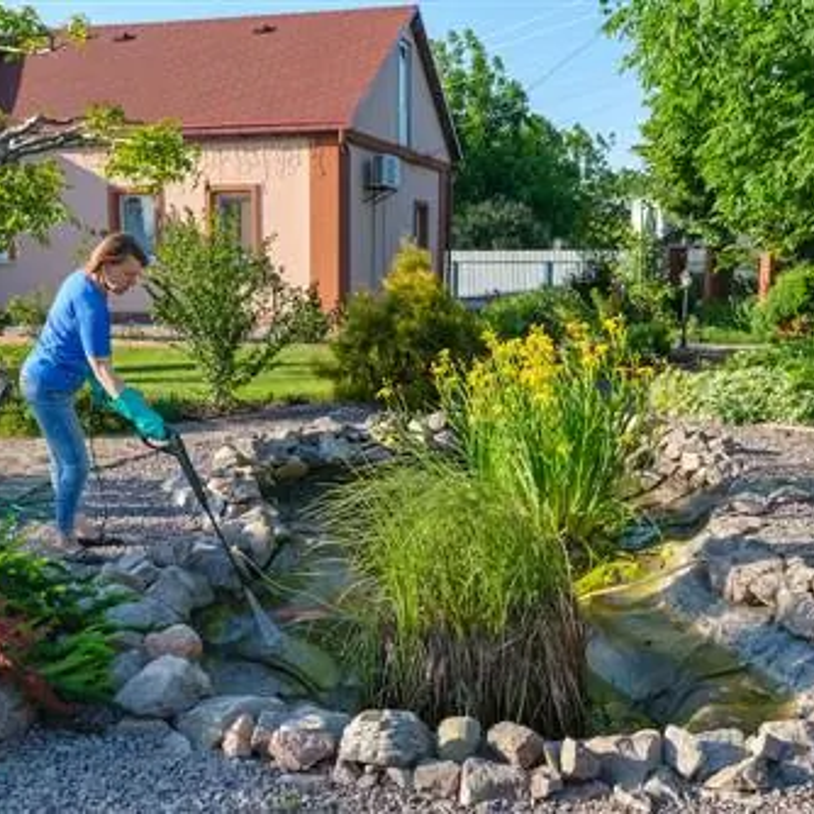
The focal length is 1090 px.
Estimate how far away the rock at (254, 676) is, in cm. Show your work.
Edge pixels: (212, 685), (301, 688)
True size ≈ 34.7 cm
Size in pixels = √((301 - 212)² + (688 - 685)²) = 89 px
Depth = focal length × true size / size in pixels = 1090 × 34.7 / 89 = 425.0 cm
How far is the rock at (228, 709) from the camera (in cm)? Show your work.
Edge pixels: (192, 743), (274, 697)
True size ≈ 28.9 cm
Size in pixels = √((274 - 192)² + (743 - 697)²) = 94 px
Depth = focal length × true size / size in pixels = 1090 × 28.9 / 94 = 335.1 cm
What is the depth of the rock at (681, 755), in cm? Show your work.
Edge pixels: (685, 728), (685, 779)
True size ≈ 14.2 cm
Size in pixels = 779 - 728 = 51 px
Depth = focal length × true size / size in pixels = 1090 × 14.2 / 51 = 303.5 cm
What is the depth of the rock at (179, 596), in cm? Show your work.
Edge pixels: (161, 569), (212, 602)
True size ≈ 25.3 cm
Size in pixels = √((212 - 161)² + (602 - 569)²) = 61 px
Depth = focal length × true size / size in pixels = 1090 × 25.3 / 61 = 452.1 cm
